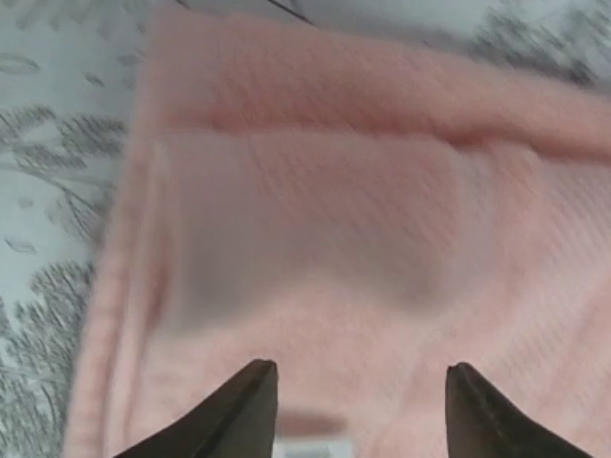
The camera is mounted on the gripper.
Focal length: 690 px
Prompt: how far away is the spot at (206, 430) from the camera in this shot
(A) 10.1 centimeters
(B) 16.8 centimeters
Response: A

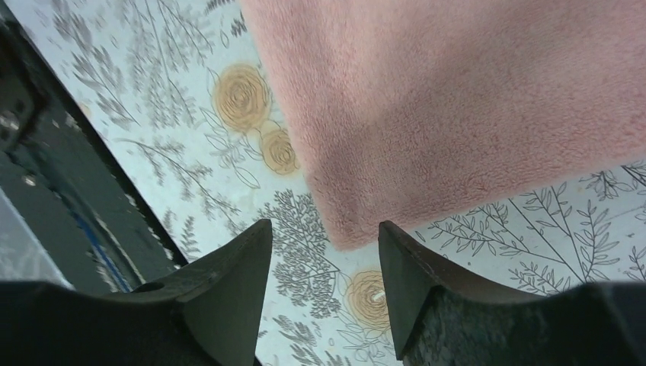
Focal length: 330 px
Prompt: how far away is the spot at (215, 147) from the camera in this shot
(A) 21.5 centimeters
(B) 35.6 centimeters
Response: A

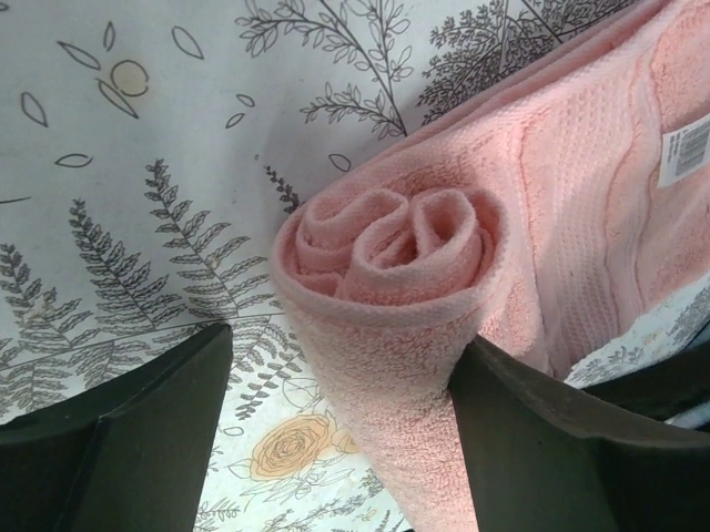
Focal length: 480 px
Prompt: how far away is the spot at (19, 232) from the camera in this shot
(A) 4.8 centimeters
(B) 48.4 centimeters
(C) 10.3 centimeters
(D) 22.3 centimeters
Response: C

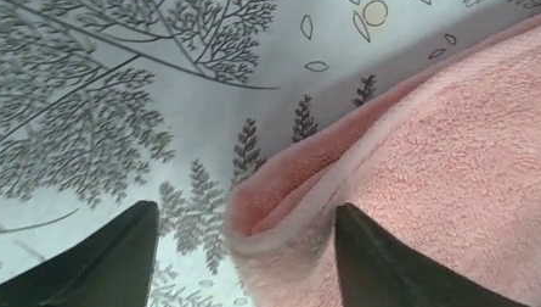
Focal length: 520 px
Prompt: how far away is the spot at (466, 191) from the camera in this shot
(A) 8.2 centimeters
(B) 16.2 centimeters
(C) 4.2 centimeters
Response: B

